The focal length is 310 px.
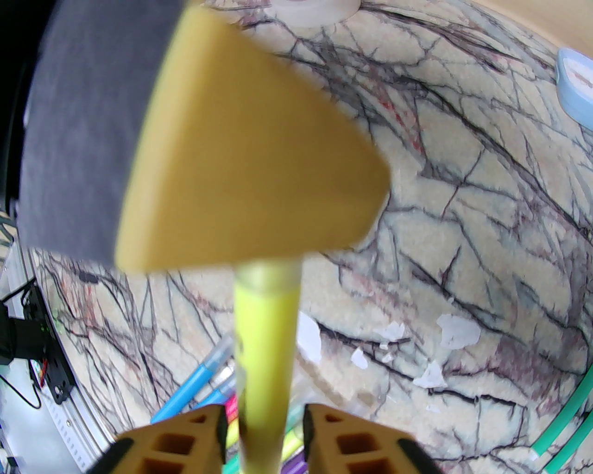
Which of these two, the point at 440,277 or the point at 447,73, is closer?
the point at 440,277

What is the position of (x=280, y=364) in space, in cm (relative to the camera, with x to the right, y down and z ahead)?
(0.3, 3.0, 7.2)

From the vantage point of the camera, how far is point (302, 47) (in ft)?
0.996

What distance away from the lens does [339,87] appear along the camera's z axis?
0.269m

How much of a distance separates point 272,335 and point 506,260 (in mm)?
203

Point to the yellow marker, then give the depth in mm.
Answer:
[264,342], 68 mm

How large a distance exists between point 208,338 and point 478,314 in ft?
0.711

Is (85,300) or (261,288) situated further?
(85,300)

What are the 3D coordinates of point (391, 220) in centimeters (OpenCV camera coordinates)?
(9.3, -1.4, 21.9)

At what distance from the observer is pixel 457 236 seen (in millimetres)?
195

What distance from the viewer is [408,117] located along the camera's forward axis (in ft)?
0.764

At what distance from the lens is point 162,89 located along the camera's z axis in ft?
0.099

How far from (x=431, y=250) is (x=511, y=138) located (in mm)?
133

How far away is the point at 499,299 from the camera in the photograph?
0.170m

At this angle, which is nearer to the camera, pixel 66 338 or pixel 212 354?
pixel 212 354

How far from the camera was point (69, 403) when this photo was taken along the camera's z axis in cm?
31.2

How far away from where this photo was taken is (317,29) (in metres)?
0.305
